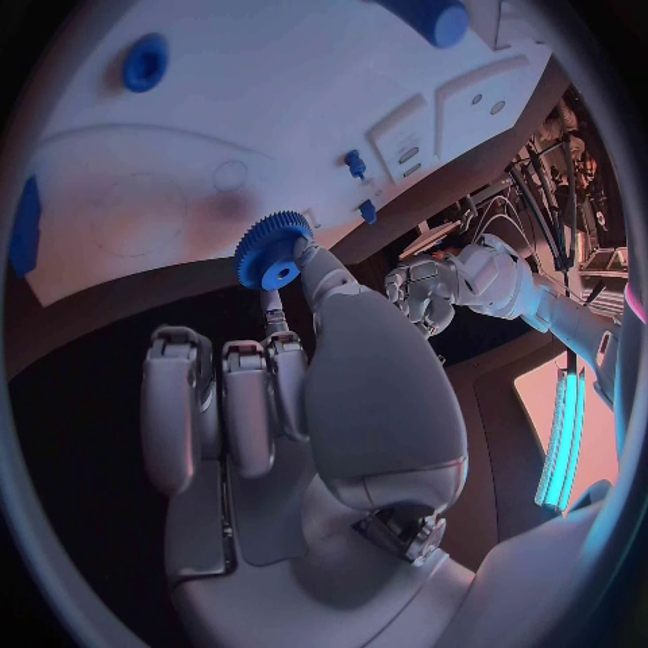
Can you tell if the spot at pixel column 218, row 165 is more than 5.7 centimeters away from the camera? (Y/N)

Y

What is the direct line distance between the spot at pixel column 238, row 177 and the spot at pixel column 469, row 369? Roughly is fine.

335 centimeters

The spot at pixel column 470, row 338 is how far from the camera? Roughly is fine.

235 centimeters

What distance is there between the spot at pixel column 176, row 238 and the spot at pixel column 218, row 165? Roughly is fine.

7 centimeters

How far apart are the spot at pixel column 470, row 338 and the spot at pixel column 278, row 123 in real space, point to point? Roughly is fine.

338 centimeters

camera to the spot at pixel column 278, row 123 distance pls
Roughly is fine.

8 centimeters

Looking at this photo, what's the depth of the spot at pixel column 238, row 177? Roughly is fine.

11 centimeters

